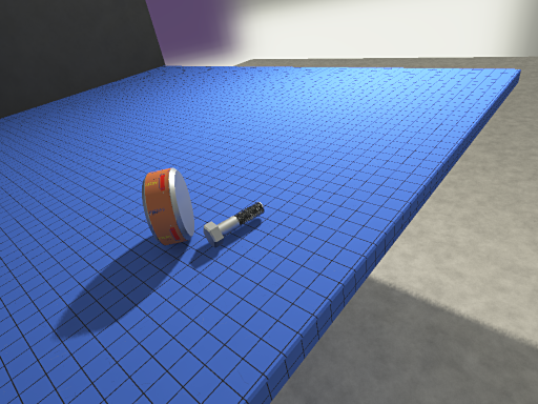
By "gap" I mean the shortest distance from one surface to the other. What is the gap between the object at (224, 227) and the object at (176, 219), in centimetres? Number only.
1.4
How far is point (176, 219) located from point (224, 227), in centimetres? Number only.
5.6
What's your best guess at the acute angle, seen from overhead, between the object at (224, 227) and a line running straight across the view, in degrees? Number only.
39
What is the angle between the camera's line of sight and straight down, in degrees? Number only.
58
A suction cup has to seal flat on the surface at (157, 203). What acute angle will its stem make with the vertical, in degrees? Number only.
52
